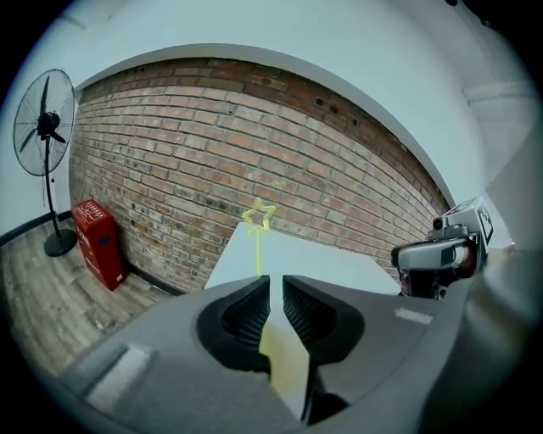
distance between the brick wall located at x=212, y=144 and the surface at x=288, y=185 - 0.367m
range the surface at x=301, y=166 to the star stick located at x=258, y=251 - 0.383m
closer one (the star stick located at x=258, y=251, the brick wall located at x=212, y=144) - the star stick
the surface at x=326, y=133 observed depth - 0.478m
the surface at x=288, y=185-the surface at x=237, y=250 closer to camera - the surface at x=237, y=250
the surface at x=172, y=122 depth - 0.420m
the surface at x=246, y=263 depth - 0.331m
